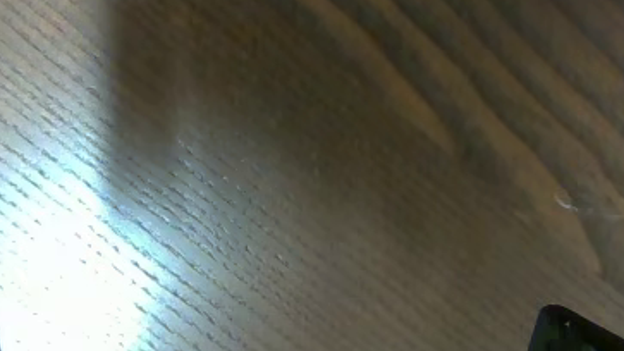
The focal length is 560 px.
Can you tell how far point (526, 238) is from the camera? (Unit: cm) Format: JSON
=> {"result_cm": 17.8}
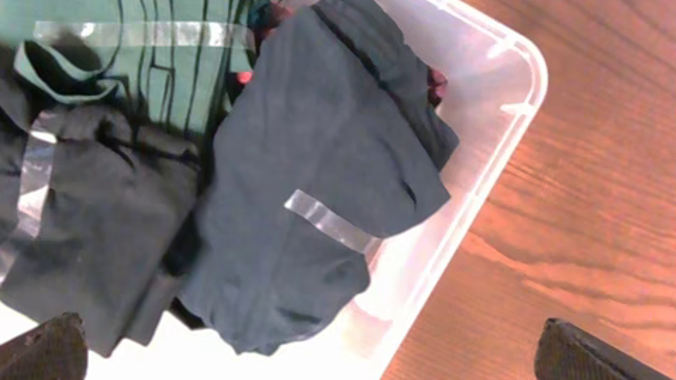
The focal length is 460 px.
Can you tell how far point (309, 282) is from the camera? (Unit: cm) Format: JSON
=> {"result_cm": 26.4}
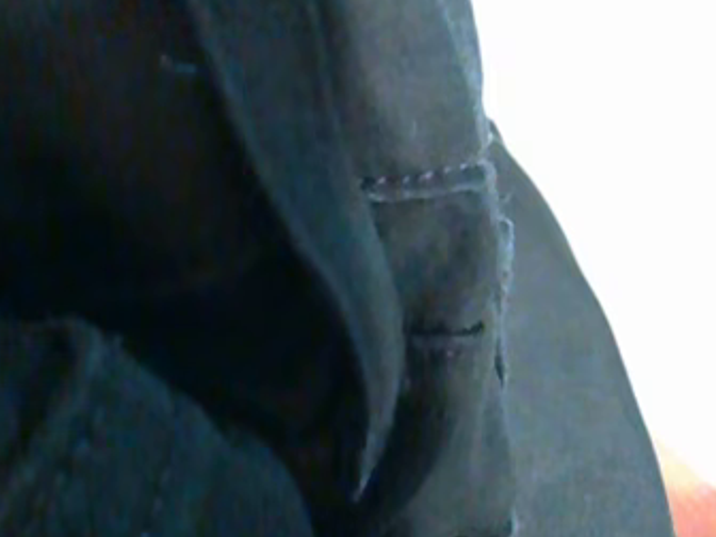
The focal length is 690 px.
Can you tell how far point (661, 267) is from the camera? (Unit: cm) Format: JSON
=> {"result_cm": 66.3}
